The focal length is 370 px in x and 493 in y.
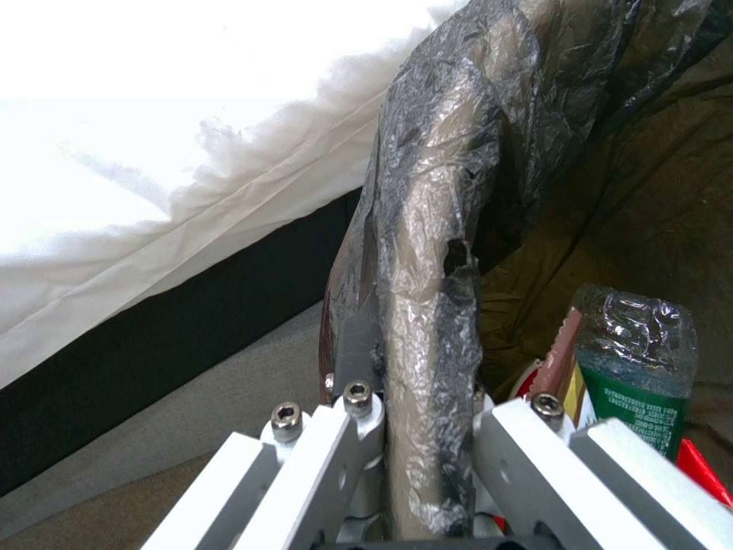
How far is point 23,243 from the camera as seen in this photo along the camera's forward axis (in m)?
0.30

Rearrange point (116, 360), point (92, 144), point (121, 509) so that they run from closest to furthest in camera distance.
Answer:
point (92, 144), point (116, 360), point (121, 509)

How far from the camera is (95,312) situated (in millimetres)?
366

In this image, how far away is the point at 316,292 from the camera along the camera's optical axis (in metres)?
0.59

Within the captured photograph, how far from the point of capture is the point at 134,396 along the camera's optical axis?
0.49 meters

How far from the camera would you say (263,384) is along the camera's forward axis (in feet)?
2.06

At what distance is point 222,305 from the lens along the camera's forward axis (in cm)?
50.8

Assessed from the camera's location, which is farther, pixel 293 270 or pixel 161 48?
pixel 293 270

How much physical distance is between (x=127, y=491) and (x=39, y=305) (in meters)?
0.42

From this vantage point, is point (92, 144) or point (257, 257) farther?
point (257, 257)

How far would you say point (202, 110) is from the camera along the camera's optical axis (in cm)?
33.9

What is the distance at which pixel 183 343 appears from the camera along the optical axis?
0.50 m

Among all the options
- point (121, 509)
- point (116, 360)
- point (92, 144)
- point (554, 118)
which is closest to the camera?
point (554, 118)

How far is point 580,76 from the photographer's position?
135mm

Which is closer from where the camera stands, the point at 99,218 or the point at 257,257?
the point at 99,218

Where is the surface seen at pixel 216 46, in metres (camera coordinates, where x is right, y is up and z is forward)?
(-0.140, 0.166, 0.350)

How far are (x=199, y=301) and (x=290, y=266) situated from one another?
127 millimetres

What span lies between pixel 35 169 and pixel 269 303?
0.970 feet

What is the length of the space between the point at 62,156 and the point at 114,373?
0.23m

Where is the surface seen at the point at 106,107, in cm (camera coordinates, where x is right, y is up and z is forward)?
(-22.6, 11.3, 32.3)

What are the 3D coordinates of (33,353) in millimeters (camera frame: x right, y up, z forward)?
(-312, -52, 348)

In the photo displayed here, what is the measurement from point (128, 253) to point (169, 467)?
16.91 inches

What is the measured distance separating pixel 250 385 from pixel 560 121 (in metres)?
0.57
